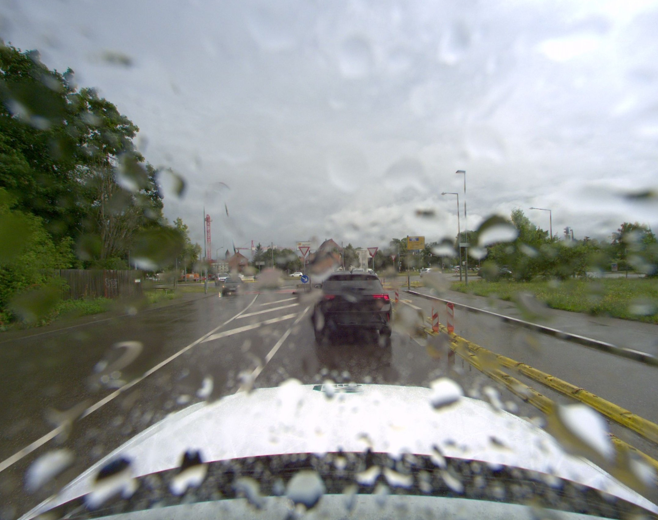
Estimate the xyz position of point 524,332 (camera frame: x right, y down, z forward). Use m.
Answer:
(4.74, 1.73, 7.07)

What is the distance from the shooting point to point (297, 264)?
2135cm

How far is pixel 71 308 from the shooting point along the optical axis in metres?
12.3

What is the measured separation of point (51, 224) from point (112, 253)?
2.93 m

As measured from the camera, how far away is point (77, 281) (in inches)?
539

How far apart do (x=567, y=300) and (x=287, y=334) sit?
945cm

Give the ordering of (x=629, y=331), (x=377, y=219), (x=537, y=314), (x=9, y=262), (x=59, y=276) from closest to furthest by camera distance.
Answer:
(x=629, y=331) → (x=537, y=314) → (x=9, y=262) → (x=59, y=276) → (x=377, y=219)

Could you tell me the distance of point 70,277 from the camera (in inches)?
522

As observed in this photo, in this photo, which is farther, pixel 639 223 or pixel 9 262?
pixel 639 223

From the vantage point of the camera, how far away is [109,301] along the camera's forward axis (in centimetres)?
1485

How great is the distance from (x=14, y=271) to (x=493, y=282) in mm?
24967

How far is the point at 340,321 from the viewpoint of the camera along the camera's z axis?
20.3 ft

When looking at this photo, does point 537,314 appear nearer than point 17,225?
Yes

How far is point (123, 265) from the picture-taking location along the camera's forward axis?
56.2 feet

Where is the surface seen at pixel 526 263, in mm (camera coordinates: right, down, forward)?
(15193, 258, 22582)

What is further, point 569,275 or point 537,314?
point 569,275

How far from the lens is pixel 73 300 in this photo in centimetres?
1328

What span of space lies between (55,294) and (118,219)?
653 centimetres

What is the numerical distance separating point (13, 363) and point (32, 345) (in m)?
0.76

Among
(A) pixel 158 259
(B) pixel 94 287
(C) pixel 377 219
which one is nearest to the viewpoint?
(B) pixel 94 287

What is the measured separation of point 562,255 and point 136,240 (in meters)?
30.5

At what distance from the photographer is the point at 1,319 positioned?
9503 millimetres

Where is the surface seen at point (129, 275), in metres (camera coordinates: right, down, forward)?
(-11.58, 0.90, 17.45)
